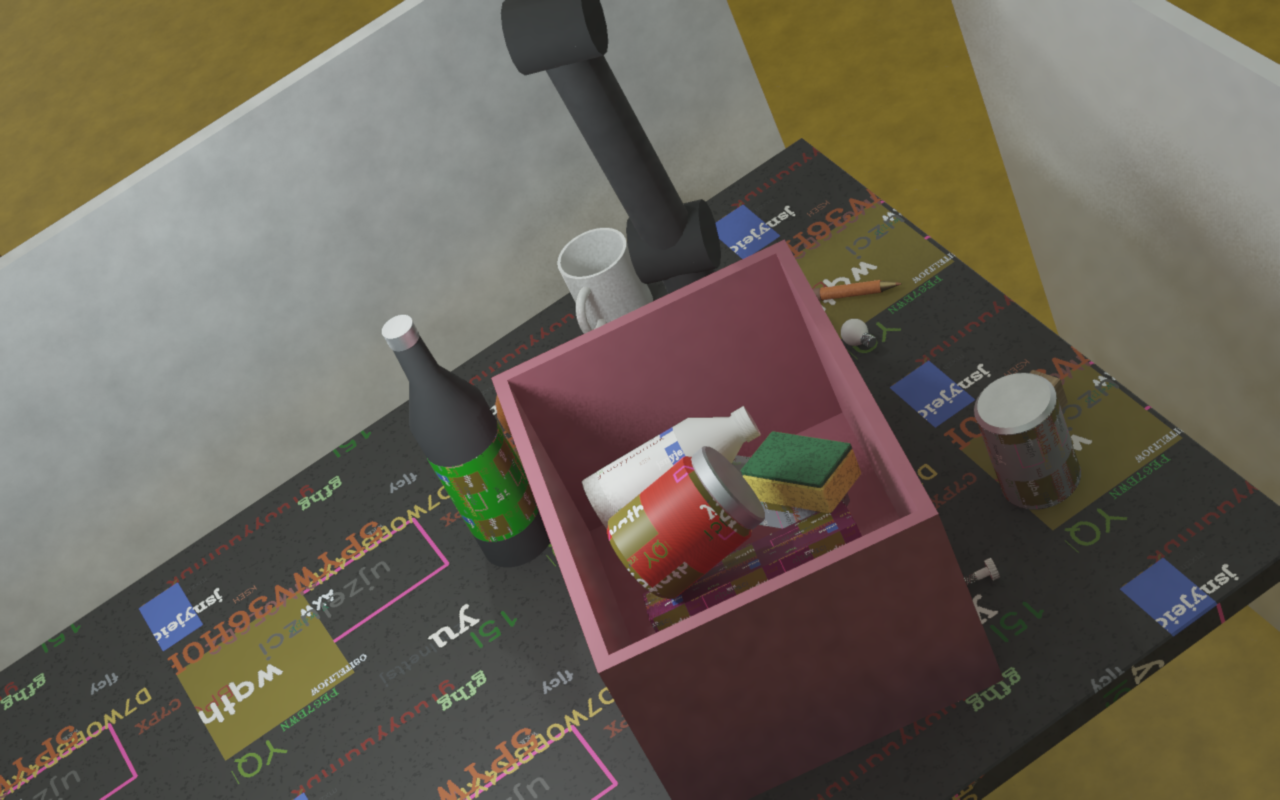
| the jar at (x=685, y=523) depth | 6.5 ft |
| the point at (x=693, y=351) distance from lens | 7.3 ft |
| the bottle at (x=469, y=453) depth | 7.4 ft |
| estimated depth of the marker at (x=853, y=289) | 8.0 ft |
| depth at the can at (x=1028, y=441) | 6.9 ft |
